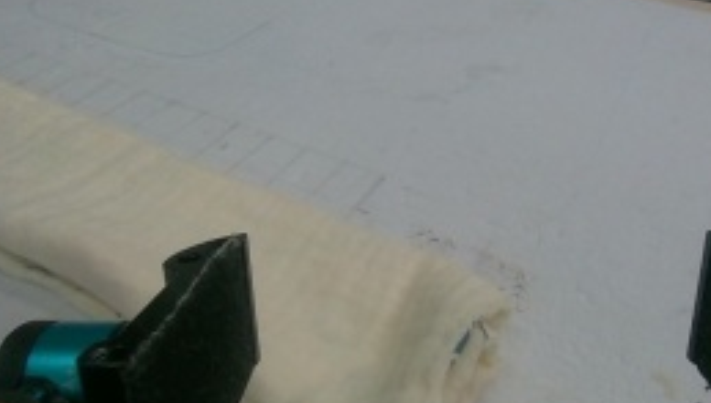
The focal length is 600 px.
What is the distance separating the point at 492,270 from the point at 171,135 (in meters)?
0.157

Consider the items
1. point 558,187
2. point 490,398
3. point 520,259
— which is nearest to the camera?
point 490,398

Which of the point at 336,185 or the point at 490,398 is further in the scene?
the point at 336,185

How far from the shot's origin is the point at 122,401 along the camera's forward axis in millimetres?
66

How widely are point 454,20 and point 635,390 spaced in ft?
0.862

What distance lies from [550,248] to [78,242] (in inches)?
6.29

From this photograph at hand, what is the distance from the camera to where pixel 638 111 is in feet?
0.949

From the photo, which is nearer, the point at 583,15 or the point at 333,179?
the point at 333,179

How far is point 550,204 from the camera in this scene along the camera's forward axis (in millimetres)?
236

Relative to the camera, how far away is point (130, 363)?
67mm

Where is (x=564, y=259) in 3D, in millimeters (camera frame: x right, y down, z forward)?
(77, 21, 213)

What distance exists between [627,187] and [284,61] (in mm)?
189

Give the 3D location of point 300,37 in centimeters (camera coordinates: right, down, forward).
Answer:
(-3.0, -9.4, 35.5)

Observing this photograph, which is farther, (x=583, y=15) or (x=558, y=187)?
(x=583, y=15)

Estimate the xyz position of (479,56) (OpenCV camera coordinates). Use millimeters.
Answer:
(69, -81, 334)

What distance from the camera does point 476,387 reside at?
6.58 inches

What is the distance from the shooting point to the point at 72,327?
8.2 cm

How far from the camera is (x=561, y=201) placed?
9.38 inches

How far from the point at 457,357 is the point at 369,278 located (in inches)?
1.86

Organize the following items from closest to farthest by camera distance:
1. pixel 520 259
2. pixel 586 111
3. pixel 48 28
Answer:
pixel 520 259 < pixel 586 111 < pixel 48 28

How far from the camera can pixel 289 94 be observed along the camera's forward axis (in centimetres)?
30.5

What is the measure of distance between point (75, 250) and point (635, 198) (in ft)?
0.679

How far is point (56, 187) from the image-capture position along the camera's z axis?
0.716ft
